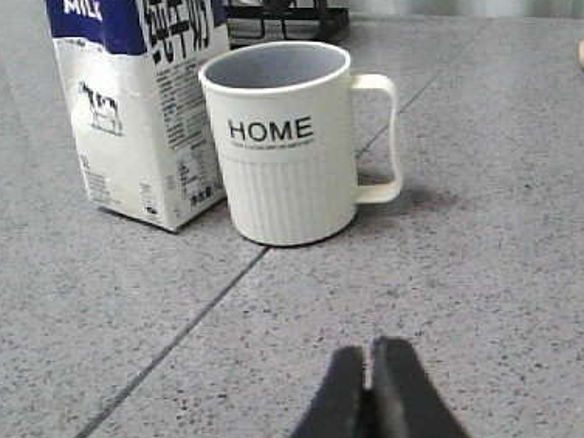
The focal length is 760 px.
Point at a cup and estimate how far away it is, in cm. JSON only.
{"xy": [279, 104], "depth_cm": 38.7}
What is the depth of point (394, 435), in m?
0.088
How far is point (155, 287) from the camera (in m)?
0.412
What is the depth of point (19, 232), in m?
0.477
